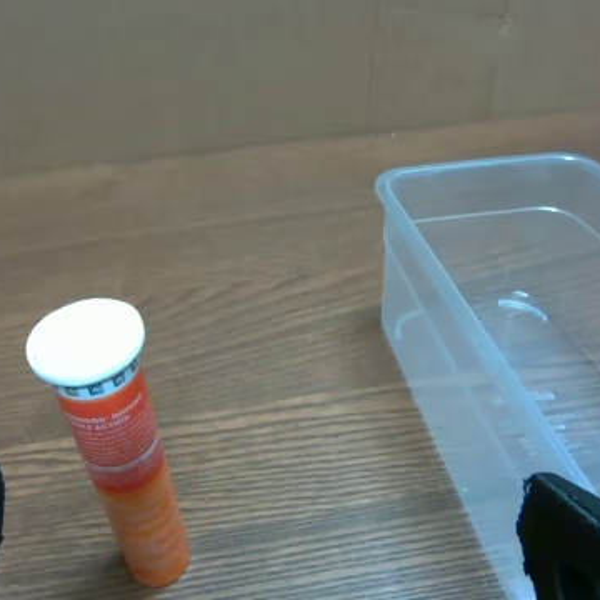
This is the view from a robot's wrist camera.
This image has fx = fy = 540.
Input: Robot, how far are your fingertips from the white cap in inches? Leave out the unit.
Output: 3.2
